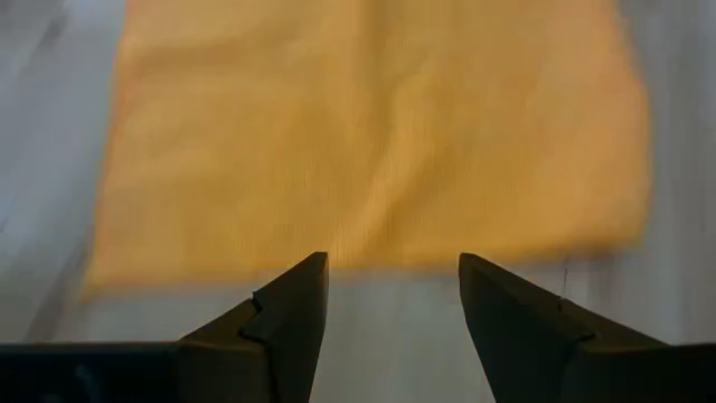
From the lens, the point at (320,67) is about 19.8 centimetres away.
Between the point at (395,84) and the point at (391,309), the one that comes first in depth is the point at (391,309).
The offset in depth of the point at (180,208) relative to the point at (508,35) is -4.1 centimetres.
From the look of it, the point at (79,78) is 18.8 centimetres from the camera.
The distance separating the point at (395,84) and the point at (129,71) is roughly 14.2 centimetres.
